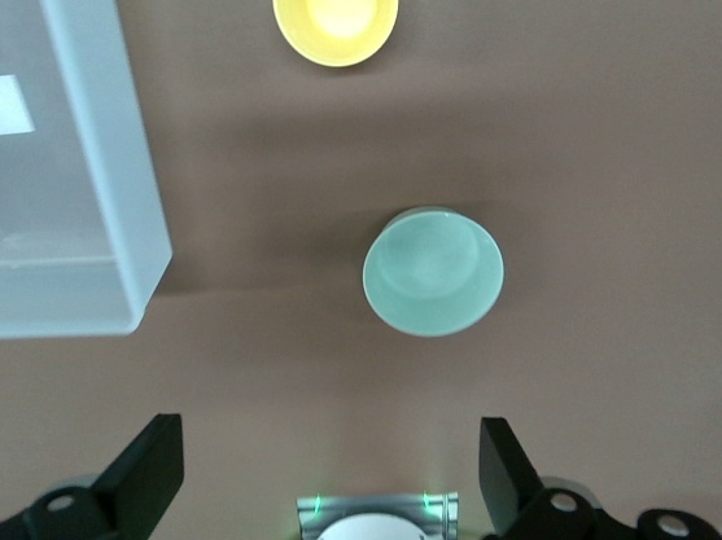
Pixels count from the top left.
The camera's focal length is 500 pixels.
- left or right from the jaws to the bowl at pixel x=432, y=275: Right.
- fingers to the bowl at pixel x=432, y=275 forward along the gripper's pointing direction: 12 inches.
